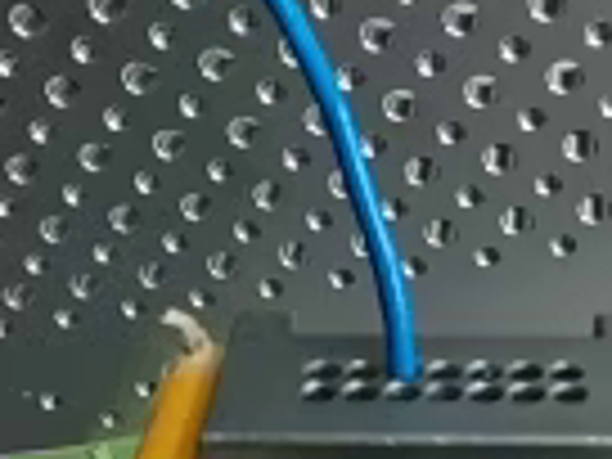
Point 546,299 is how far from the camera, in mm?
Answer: 357
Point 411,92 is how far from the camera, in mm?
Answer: 322
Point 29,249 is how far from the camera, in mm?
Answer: 371
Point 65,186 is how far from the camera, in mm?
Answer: 356
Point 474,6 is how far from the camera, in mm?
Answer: 305
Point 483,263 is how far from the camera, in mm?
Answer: 354
